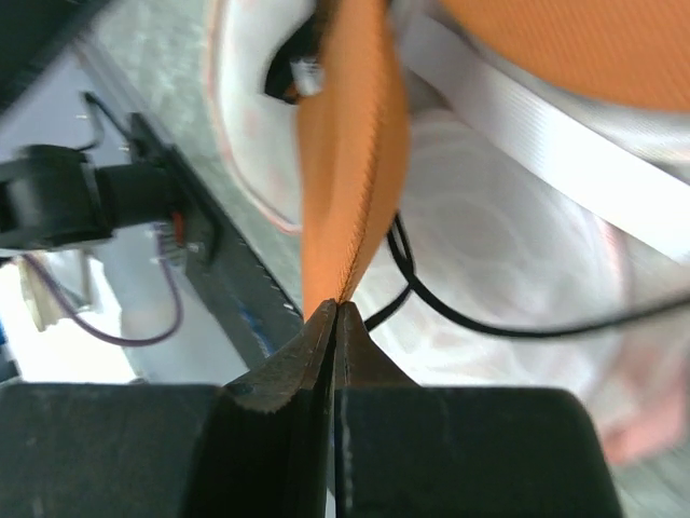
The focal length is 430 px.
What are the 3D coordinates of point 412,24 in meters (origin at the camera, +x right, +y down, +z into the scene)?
(0.025, -0.100, 0.180)

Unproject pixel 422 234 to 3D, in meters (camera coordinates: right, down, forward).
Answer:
(0.035, -0.011, 0.219)

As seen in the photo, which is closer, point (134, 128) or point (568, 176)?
point (568, 176)

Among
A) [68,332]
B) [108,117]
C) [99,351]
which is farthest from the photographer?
[68,332]

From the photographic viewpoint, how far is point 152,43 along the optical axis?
0.408 metres

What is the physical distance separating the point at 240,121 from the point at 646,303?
10.75 inches

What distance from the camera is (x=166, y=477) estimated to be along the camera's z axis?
1.17 inches

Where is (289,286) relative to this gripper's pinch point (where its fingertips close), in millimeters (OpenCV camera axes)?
(-46, 5, 190)

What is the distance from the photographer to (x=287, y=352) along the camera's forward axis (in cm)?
9.7

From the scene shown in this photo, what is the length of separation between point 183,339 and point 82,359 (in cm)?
68.2

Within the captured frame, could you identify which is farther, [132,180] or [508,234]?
[132,180]

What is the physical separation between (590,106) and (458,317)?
113 millimetres

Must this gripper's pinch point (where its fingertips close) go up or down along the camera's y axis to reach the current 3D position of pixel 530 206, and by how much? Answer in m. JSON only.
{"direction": "up", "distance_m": 0.039}

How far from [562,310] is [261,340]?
276 mm

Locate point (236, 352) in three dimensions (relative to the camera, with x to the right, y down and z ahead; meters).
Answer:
(-0.120, 0.098, 0.435)

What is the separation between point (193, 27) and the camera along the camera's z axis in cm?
34.5

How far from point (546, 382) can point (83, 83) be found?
68.2cm

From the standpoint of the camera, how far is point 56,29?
126 millimetres

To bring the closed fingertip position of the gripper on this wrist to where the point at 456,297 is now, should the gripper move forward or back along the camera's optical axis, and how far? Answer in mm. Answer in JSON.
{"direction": "forward", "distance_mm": 64}

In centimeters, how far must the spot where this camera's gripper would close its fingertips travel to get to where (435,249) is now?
8.5

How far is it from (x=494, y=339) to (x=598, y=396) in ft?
0.159

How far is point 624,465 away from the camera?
18.1 centimetres

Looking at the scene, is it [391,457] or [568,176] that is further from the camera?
[568,176]

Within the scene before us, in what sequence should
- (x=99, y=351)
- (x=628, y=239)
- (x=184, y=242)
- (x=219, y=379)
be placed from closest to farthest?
(x=628, y=239) < (x=184, y=242) < (x=219, y=379) < (x=99, y=351)

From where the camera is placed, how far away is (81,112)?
62.8 centimetres

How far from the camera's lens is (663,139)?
0.419 feet

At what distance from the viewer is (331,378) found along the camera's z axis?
0.287 ft
